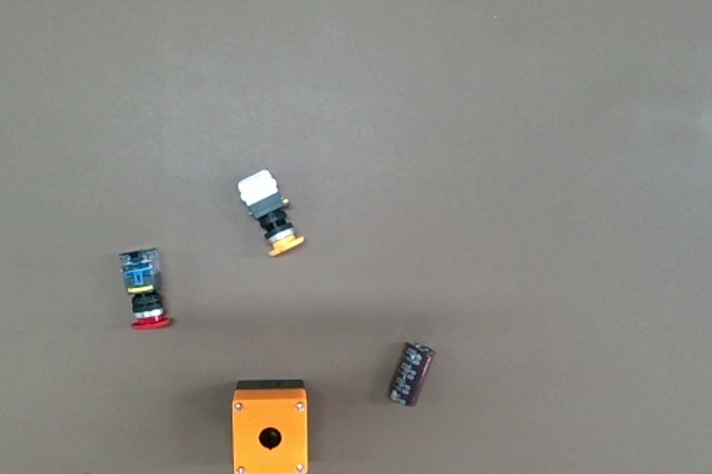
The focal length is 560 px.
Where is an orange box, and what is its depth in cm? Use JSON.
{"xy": [266, 409], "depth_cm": 53.9}
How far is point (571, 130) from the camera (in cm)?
56.5
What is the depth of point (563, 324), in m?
0.598
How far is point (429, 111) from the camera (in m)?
0.557
